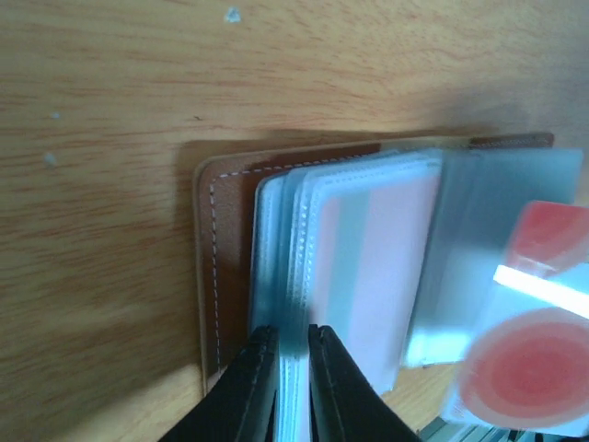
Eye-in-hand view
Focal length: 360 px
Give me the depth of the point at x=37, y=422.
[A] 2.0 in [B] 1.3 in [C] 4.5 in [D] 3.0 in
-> D
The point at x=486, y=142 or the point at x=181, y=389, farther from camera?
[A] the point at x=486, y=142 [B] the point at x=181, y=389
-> A
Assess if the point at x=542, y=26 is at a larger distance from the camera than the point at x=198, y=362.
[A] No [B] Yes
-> B
